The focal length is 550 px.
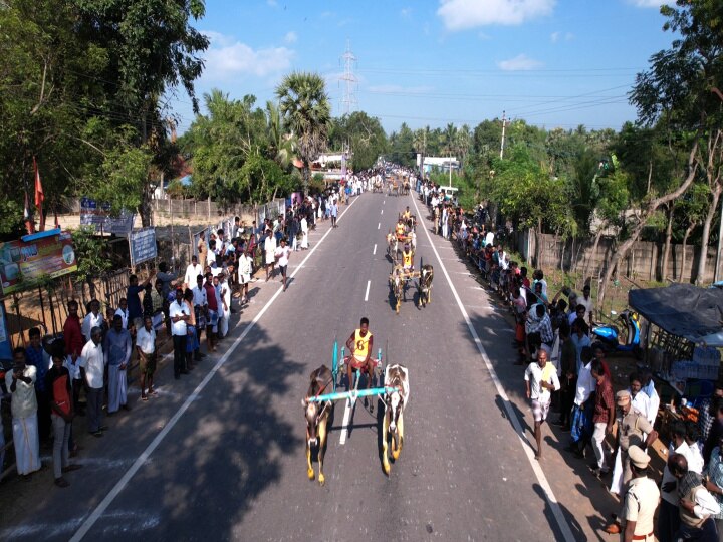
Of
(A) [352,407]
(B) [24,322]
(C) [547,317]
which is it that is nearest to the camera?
(A) [352,407]

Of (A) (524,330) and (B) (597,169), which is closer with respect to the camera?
(A) (524,330)

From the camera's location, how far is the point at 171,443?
8.35 m

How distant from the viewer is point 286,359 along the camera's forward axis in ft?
39.1

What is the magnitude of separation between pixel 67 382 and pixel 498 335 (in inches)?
393

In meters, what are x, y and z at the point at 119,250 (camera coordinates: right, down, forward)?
(-9.53, -0.81, 21.89)

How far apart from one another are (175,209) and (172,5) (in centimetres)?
1967

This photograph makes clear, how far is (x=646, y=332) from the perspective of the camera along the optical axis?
12.1 m

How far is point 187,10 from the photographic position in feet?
73.1

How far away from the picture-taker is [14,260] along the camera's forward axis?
12359mm

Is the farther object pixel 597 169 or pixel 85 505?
pixel 597 169

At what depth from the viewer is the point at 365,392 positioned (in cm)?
733

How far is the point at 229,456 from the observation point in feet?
26.3

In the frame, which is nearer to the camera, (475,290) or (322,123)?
(475,290)

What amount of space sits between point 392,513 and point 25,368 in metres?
5.08

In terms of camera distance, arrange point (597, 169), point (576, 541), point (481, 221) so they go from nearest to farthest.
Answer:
point (576, 541) → point (597, 169) → point (481, 221)

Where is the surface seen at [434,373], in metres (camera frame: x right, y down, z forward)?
(1.48, 2.09, 11.26)

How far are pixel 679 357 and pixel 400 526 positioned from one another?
7.03m

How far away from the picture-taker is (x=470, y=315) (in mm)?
15859

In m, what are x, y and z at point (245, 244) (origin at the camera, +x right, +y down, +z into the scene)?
(-4.05, -0.93, 19.38)

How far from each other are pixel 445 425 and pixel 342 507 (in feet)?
9.18

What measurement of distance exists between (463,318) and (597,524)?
8996mm

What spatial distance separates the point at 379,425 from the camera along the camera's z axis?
8.62 metres
